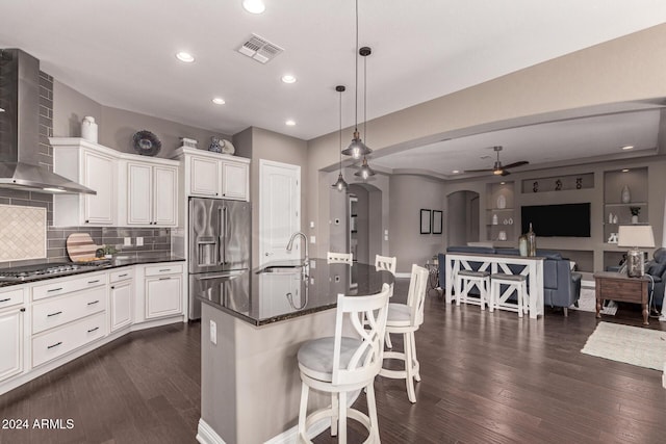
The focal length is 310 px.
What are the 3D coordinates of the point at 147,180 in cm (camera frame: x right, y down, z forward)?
(-256, -57, 423)

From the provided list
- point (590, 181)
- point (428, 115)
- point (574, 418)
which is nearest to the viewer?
point (574, 418)

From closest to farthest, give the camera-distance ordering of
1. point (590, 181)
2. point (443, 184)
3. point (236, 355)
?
1. point (236, 355)
2. point (590, 181)
3. point (443, 184)

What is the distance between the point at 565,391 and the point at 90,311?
4.58 metres

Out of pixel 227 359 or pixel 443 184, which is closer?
pixel 227 359

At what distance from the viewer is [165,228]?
182 inches

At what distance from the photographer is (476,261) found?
537 cm

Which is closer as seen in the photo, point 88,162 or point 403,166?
point 88,162

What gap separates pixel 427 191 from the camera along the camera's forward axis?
9.05 metres

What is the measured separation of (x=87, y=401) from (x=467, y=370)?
3.19 m

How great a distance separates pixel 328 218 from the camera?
5.83 meters

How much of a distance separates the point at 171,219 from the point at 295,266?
2170 mm

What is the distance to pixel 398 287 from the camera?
6.82m

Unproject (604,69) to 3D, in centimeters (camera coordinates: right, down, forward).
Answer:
(242, -136, 273)

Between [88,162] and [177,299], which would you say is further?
[177,299]

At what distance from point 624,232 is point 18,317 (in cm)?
716

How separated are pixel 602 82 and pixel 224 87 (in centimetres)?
383

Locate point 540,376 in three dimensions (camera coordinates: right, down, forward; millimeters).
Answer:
(1864, 1392, 2752)

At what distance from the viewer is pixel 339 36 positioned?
266 centimetres

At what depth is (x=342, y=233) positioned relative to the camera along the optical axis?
22.5 feet

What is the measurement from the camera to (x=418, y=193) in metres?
8.74

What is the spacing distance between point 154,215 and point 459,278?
494 cm

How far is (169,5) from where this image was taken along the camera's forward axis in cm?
227
